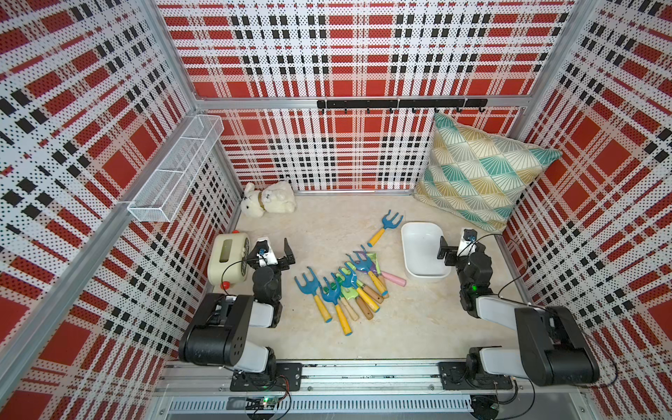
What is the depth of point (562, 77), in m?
0.814
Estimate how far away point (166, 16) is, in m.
0.735
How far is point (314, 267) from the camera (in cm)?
98.2
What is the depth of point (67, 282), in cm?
49.3
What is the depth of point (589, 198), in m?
0.721
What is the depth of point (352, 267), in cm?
95.2
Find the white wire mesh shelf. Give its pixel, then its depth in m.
(162, 195), 0.707 m
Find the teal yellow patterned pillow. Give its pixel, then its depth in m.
(468, 172), 0.940 m
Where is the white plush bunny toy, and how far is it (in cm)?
(277, 196), 106.9 cm
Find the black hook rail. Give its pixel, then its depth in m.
(461, 104), 0.911 m
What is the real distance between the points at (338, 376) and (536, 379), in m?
0.517
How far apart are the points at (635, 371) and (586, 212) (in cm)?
39.9
